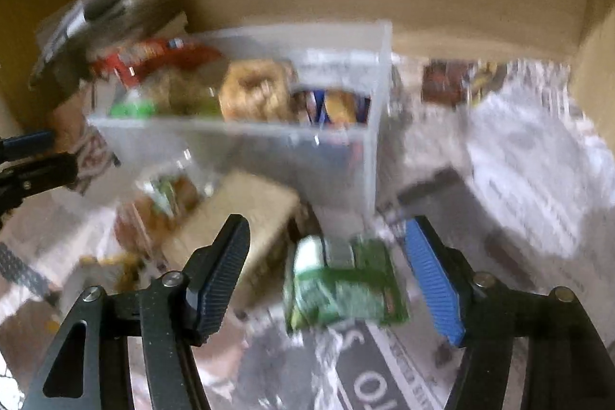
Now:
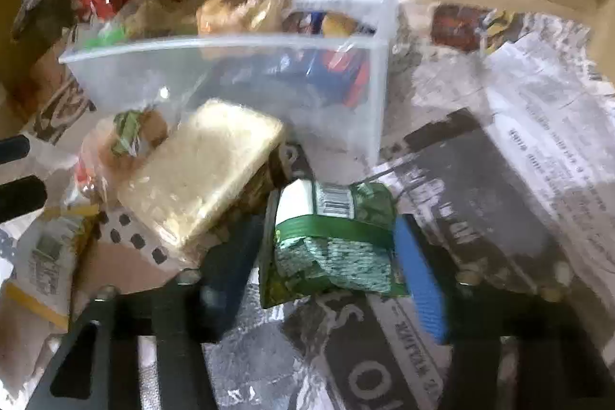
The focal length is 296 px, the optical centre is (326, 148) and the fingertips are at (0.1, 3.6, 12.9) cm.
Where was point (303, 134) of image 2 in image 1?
[312, 197]
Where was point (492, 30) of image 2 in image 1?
[477, 83]
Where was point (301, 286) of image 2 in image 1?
[315, 317]
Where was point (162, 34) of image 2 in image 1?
[188, 111]
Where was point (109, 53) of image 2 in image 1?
[140, 124]
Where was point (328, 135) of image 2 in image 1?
[333, 196]
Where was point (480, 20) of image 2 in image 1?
[465, 73]
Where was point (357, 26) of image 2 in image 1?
[354, 98]
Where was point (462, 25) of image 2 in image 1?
[450, 80]
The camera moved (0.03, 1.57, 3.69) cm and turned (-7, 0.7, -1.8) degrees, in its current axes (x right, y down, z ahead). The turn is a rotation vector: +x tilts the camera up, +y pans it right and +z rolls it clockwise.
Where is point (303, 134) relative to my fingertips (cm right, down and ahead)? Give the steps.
Match in image 1: (312, 197)
Lens distortion: small
Without the rotation = (312, 197) rotated by (7, -0.7, 1.8) degrees = (308, 160)
Shift in y = 160 - 134 = 26 px
Pixels from centre = 160 - 148 = 12 px
Depth = (focal length * move down - pixels from centre * move ahead) / shift = (296 * 1.57 - 12 * 3.69) / 26 = (464.72 - 44.28) / 26 = 420.44 / 26 = 16.2 cm
Right of the camera = (x - centre x) * depth / focal length = (303 - 326) * 16.2 / 296 = -1.3 cm
Down from the camera = (y - centre y) * depth / focal length = (134 - 148) * 16.2 / 296 = -0.8 cm
Offset = (right, down, depth) - fingertips = (-1.3, -0.8, 16.2) - (0.1, 3.6, 12.9) = (-1.4, -4.4, 3.3) cm
If I closed now, would that point be between the fingertips? no
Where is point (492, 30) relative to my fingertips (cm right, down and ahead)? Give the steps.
Match in image 1: (477, 83)
Lens distortion: too large to triangulate
Estimated depth: about 24.5 cm
Right of the camera: about 16.6 cm
Down from the camera: about -11.7 cm
Offset = (right, down, depth) - fingertips = (16.6, -11.7, 24.5) - (0.1, 3.6, 12.9) = (16.5, -15.3, 11.6) cm
If I closed now, would that point be between the fingertips? no
